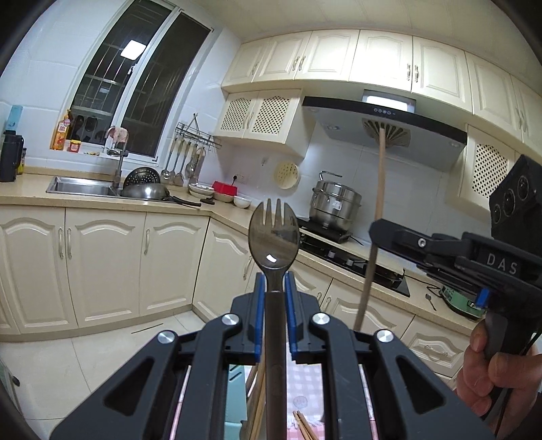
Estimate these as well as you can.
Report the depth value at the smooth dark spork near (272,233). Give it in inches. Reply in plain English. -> 5.2 inches or so.
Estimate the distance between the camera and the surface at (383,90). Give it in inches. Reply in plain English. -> 33.8 inches from the camera.
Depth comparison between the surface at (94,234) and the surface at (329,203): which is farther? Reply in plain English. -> It's the surface at (329,203).
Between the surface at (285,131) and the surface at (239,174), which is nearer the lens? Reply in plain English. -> The nearer one is the surface at (285,131).
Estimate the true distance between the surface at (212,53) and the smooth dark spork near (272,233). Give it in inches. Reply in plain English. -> That's roughly 75.6 inches.
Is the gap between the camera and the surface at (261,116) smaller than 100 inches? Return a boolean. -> true
